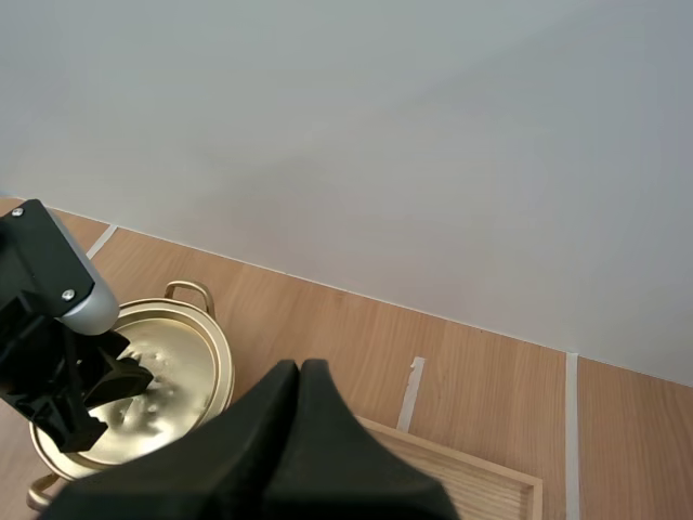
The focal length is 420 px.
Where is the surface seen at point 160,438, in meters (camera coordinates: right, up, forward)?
(-0.157, -0.145, 0.347)

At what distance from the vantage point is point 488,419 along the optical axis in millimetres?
428

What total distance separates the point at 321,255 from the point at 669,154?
1.079 ft

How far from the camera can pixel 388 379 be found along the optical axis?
0.455 m

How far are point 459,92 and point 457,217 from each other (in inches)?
4.67

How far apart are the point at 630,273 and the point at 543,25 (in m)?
0.230

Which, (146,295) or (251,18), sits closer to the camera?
(251,18)

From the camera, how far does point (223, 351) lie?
39.2 centimetres

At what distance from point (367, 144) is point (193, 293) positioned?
30.6 centimetres

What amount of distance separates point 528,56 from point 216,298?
1.366ft

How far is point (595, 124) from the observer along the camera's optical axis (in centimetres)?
27.2

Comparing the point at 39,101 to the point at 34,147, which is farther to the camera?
the point at 34,147

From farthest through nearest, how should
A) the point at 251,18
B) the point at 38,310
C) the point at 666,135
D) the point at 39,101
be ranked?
the point at 39,101, the point at 251,18, the point at 666,135, the point at 38,310

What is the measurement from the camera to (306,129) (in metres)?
0.352

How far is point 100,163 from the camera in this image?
19.15 inches

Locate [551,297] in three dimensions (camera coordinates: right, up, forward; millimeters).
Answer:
(201, -33, 415)

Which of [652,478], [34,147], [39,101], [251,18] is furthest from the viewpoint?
[34,147]

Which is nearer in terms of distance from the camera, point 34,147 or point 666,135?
point 666,135

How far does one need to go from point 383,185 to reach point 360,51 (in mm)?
119

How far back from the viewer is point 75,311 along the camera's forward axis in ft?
0.762

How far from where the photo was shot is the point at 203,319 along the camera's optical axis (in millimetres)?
412

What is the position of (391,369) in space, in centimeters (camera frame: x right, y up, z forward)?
(4.6, -11.6, 46.2)

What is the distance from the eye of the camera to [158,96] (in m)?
0.377
